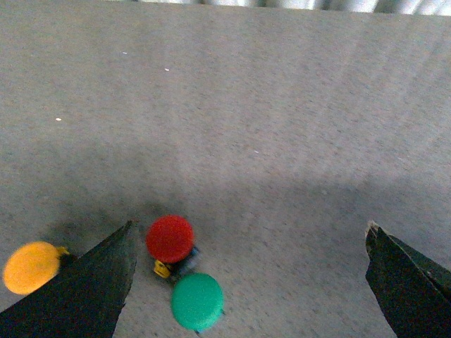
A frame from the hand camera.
Query: is the yellow button at (32, 267) more right than the gripper fingers
Answer in JSON.
Result: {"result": false}
Query: up or down, end-effector frame, gripper line to the red button at (170, 239), how far
Use mm. Answer in JSON. Use signs: + is down.
Result: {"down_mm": 75}
Query: How much approach distance remains between the fingertips and the red button at (170, 239)? Use mm. Answer in JSON.
Result: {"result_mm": 77}
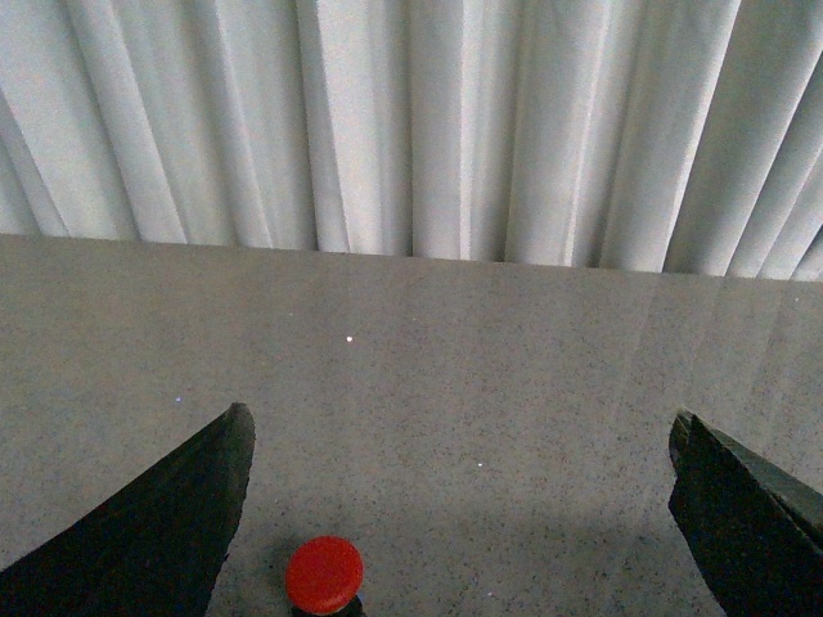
Query: is the small mushroom-head push button at (324, 573) more right than the gripper fingers
Answer in JSON.
Result: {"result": false}
Query: up or down, end-effector frame, gripper line to the small mushroom-head push button at (324, 573), how far
Use mm. Answer in JSON. Positive means down.
Result: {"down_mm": 159}
Query: How much approach distance remains between the fingertips and the small mushroom-head push button at (324, 573)? Use mm. Answer in JSON.
Result: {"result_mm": 72}
